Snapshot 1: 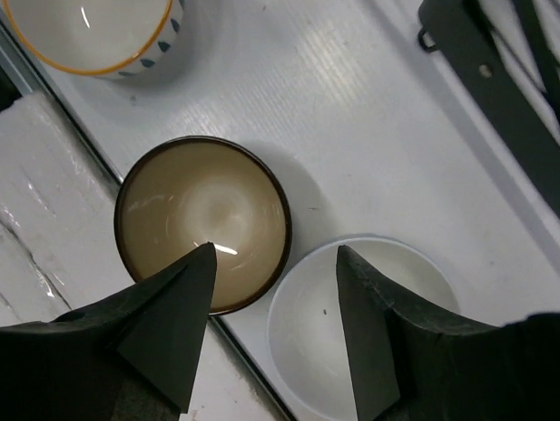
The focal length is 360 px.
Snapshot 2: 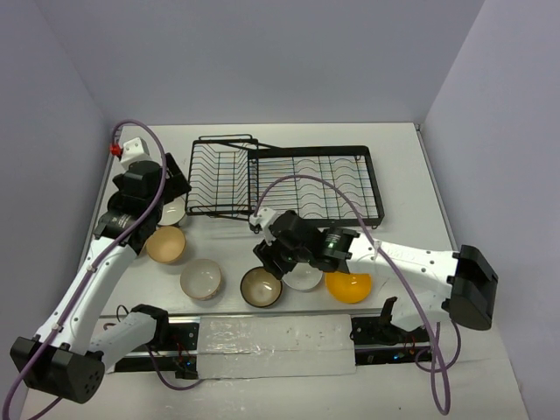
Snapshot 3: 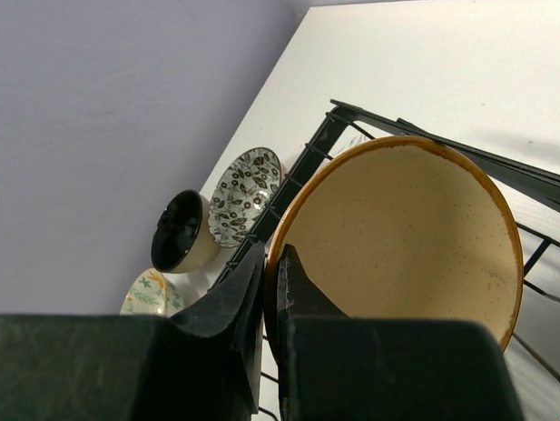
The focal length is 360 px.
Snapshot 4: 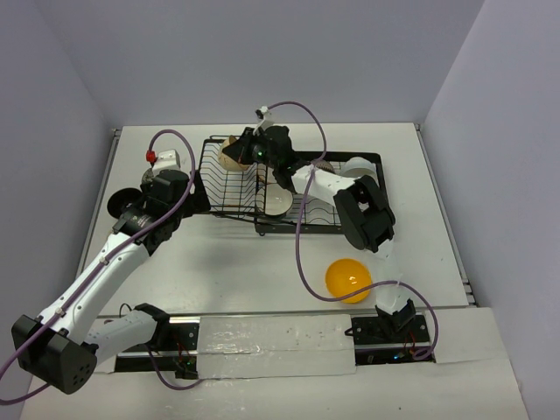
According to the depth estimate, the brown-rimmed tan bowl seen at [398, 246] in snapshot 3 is 0.159 metres from the camera.
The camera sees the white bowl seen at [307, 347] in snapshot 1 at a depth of 0.270 metres.
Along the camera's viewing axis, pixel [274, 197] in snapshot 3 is 0.233 metres out.
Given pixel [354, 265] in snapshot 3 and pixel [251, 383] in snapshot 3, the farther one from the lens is pixel [354, 265] in snapshot 3.
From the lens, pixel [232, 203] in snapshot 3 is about 0.438 metres away.
